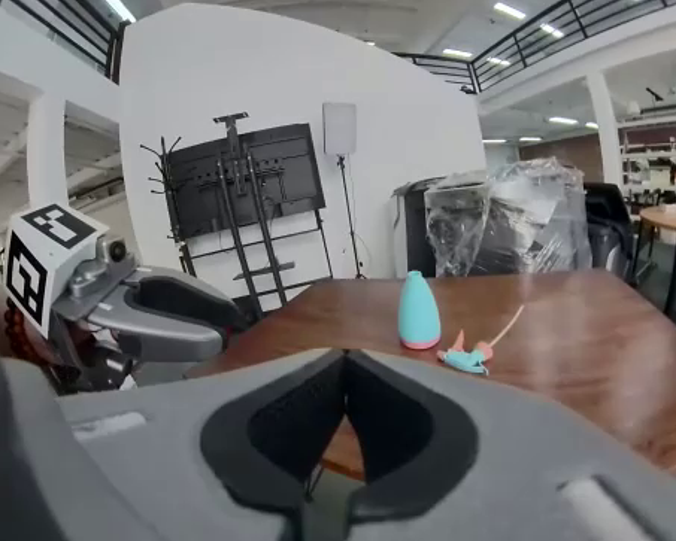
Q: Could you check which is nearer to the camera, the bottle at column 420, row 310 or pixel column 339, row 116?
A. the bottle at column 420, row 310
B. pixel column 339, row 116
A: A
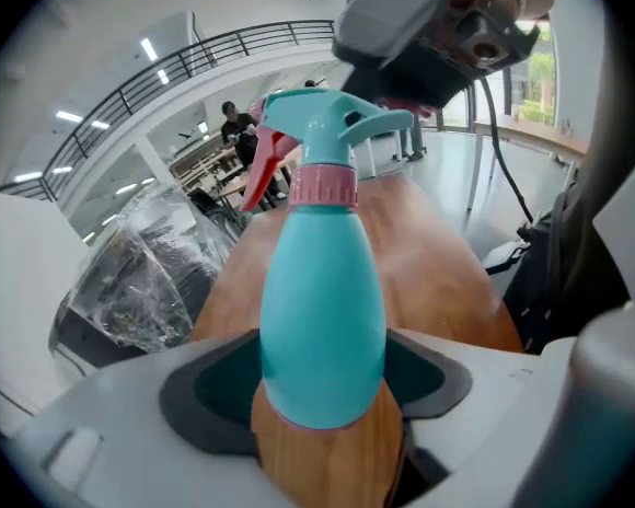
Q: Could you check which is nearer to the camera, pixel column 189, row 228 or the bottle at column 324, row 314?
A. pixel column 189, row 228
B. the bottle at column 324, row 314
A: B
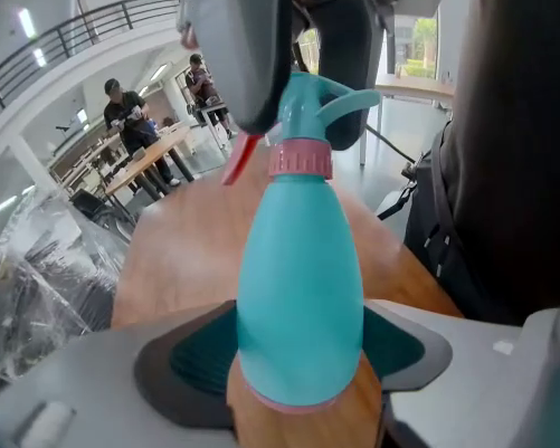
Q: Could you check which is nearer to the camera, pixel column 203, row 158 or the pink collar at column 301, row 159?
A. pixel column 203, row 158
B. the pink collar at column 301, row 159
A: B
